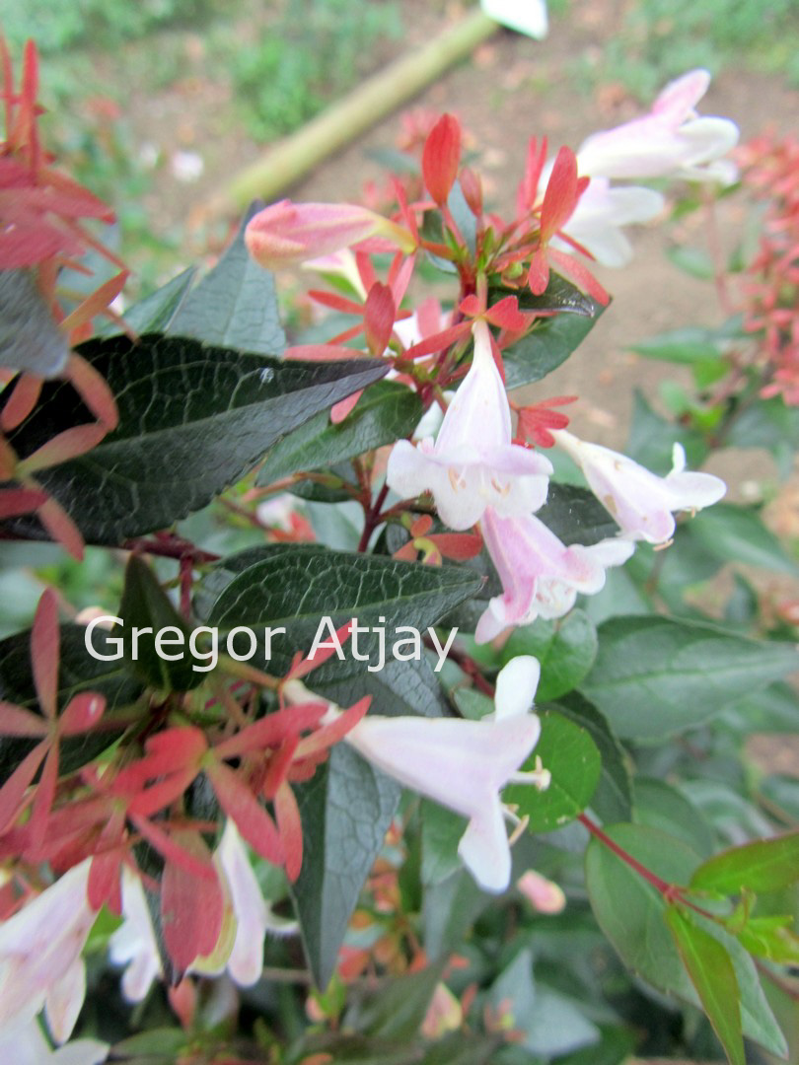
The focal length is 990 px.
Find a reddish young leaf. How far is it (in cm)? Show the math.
Location: (190, 905)
Edge pixels: (184, 971), (193, 832)
Span in the image = sqrt((193 - 184)^2 + (971 - 832)^2) = 139 px
Real span: about 1.4 cm
Depth = focal length * real span / span in the image = 990 * 1.4 / 139 = 10.0 cm
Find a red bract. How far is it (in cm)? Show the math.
Location: (555, 215)
Edge pixels: (535, 294), (570, 148)
Span in the image = sqrt((570 - 535)^2 + (294 - 148)^2) = 150 px
Real span: about 1.7 cm
Depth = focal length * real span / span in the image = 990 * 1.7 / 150 = 11.2 cm
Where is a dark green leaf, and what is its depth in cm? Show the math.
Location: (338, 600)
Edge pixels: (213, 606), (473, 594)
Span in the image = sqrt((473 - 213)^2 + (606 - 594)^2) = 260 px
Real span: about 2.9 cm
Depth = focal length * real span / span in the image = 990 * 2.9 / 260 = 11.0 cm
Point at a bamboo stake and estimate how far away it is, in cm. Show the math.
Location: (349, 116)
Edge pixels: (207, 216), (490, 18)
Span in the image = sqrt((490 - 207)^2 + (216 - 18)^2) = 345 px
Real span: about 28.0 cm
Depth = focal length * real span / span in the image = 990 * 28.0 / 345 = 80.3 cm
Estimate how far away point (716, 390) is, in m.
0.289
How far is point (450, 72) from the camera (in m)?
0.878
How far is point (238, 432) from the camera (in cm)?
10.3
